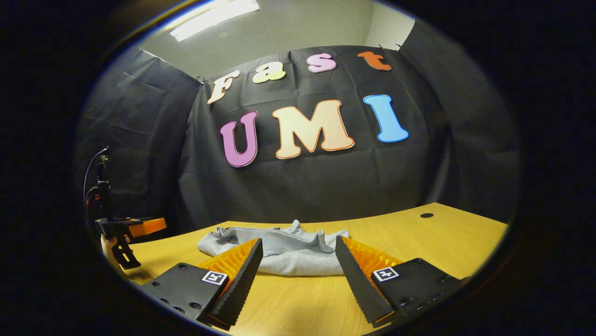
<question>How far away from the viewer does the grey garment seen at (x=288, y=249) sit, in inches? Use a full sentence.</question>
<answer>The range from the camera to the grey garment seen at (x=288, y=249) is 13.5in.</answer>
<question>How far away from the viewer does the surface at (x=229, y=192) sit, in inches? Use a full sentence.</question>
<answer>The range from the camera to the surface at (x=229, y=192) is 31.3in.</answer>
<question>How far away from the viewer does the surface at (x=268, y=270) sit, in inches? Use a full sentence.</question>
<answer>The range from the camera to the surface at (x=268, y=270) is 10.6in.</answer>
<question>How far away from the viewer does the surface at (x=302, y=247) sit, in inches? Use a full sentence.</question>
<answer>The range from the camera to the surface at (x=302, y=247) is 12.9in.</answer>
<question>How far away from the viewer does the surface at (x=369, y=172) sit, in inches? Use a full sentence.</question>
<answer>The range from the camera to the surface at (x=369, y=172) is 23.9in.</answer>
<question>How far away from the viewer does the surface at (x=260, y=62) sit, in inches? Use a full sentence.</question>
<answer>The range from the camera to the surface at (x=260, y=62) is 32.3in.</answer>
